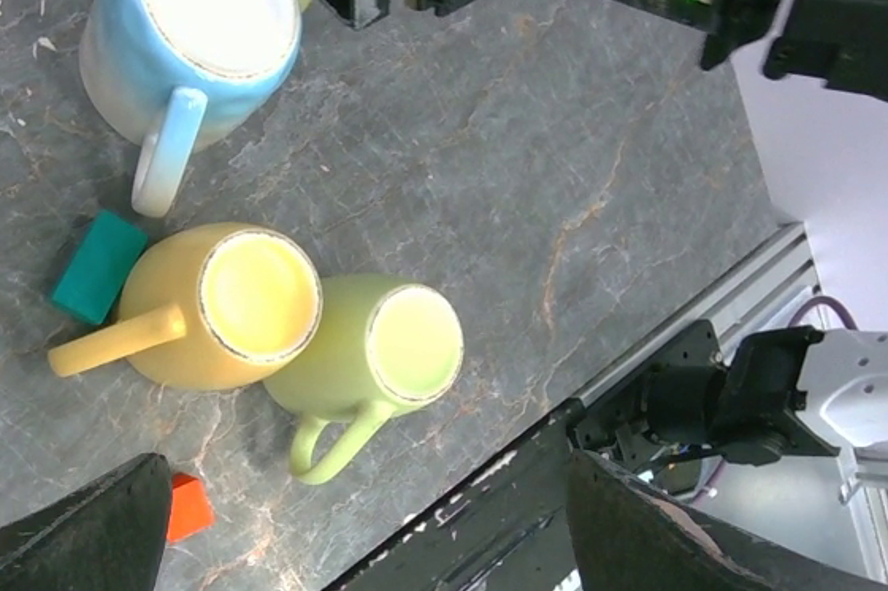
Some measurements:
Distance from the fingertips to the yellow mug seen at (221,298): 14.7 centimeters.
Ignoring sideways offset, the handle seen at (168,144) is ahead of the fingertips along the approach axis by 19.0 centimeters.
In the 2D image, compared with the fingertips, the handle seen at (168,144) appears higher.
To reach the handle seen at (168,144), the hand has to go left.
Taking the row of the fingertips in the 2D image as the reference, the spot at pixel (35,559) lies below it.
